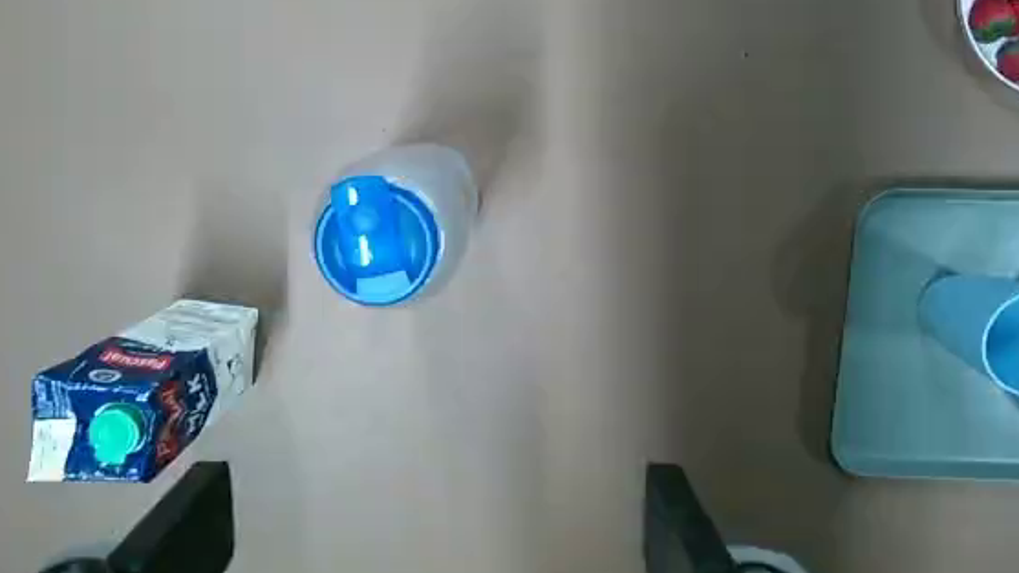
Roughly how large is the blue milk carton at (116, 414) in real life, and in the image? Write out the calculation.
True size ≈ 19.1 cm
Endpoints: (29, 460), (253, 344)
Size in pixels = √((253 − 29)² + (460 − 344)²) = 252 px
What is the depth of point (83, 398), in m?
0.43
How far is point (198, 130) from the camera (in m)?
0.59
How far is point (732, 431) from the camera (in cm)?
62.3
